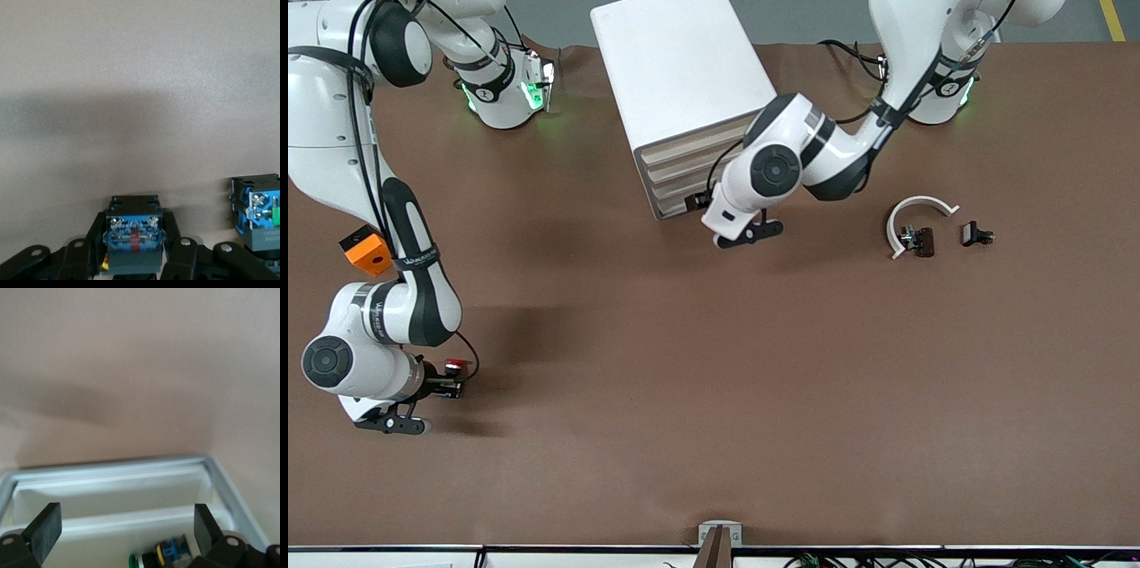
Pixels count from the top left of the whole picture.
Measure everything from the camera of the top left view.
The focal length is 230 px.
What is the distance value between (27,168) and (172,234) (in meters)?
0.102

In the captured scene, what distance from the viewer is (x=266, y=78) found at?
0.142 meters

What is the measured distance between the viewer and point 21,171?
15.2cm

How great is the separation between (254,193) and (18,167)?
0.487 ft

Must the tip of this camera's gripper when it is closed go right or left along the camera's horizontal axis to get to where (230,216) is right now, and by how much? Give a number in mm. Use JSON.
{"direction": "right", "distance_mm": 67}

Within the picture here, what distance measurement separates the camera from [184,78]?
5.61 inches

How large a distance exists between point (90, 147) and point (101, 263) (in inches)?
2.78

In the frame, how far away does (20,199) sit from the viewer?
0.507 feet

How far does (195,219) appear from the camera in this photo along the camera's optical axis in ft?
0.515

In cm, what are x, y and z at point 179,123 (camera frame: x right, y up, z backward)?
(2.6, 1.1, -14.7)

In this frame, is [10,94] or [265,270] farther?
[10,94]

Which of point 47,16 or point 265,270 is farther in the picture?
point 47,16

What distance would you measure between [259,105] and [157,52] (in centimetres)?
7.6

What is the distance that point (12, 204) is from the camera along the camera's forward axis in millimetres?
155

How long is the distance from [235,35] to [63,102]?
0.116m

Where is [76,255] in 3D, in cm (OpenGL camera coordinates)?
(-3.0, -5.4, -10.6)

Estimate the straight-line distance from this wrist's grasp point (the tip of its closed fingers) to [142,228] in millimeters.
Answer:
34

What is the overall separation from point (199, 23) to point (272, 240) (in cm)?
13.9

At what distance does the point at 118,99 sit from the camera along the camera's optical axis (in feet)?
0.474

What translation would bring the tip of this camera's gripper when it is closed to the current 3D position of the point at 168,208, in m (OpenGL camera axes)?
(0.023, 0.013, 0.008)

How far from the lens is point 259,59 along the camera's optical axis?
0.461ft

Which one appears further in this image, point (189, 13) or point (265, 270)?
point (189, 13)

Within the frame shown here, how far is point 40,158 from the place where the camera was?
0.493ft

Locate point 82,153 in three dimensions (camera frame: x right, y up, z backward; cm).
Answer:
(-3.7, -0.9, -15.0)
